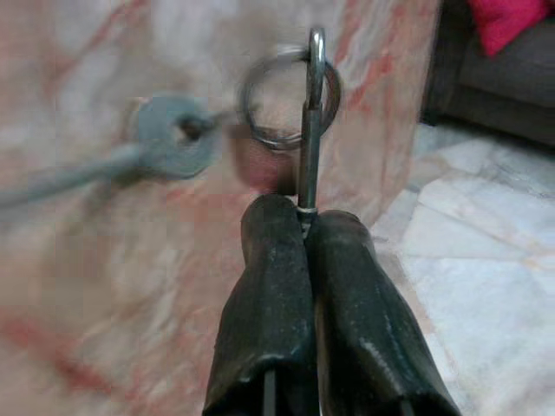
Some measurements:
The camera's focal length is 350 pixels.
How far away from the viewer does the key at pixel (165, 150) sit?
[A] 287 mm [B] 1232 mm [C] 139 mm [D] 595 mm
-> [A]
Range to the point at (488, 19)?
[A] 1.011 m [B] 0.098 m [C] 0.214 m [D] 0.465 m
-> [A]
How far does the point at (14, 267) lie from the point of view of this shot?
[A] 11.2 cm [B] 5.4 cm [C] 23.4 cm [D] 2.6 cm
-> [C]
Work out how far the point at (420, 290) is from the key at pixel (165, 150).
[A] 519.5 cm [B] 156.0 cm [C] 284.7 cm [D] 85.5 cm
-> [D]
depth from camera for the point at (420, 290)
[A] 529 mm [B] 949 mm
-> [B]
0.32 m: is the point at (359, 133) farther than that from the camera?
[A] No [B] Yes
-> [B]
